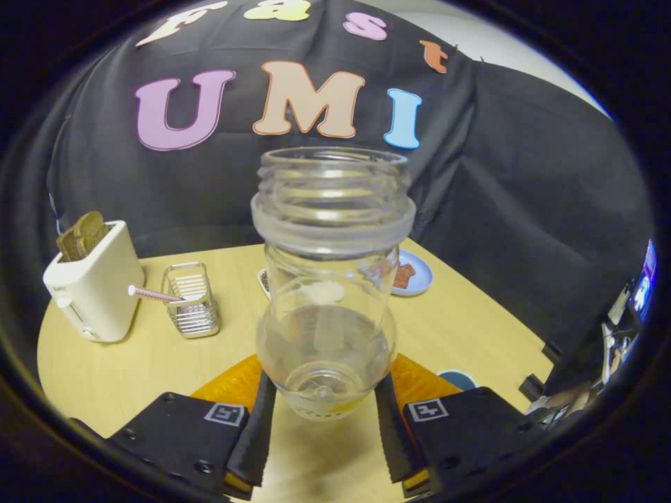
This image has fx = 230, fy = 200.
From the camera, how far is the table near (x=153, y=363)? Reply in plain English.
Seen from the camera, the table near (x=153, y=363) lies at a depth of 8.6 inches.
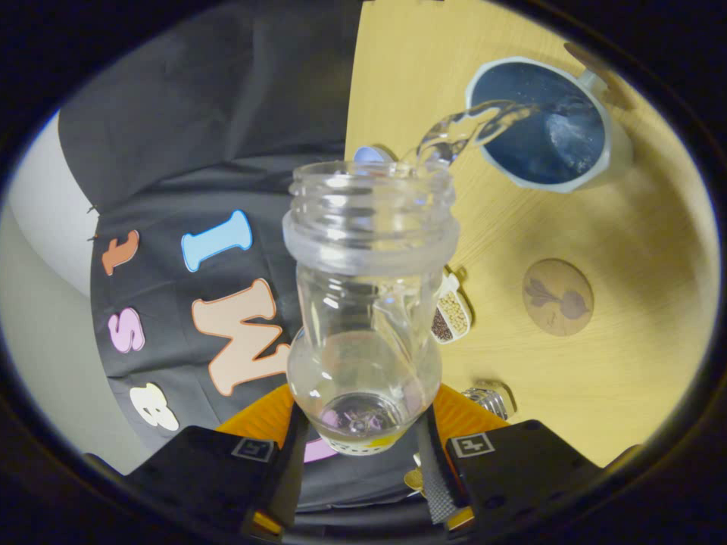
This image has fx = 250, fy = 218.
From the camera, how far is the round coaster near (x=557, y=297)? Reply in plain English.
Seen from the camera, the round coaster near (x=557, y=297) lies at a depth of 7.7 inches.
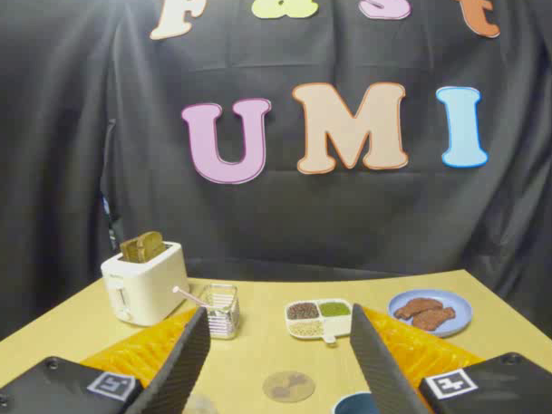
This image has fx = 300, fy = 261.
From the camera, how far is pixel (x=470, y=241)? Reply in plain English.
Seen from the camera, pixel (x=470, y=241) lies at a depth of 32.7 inches.
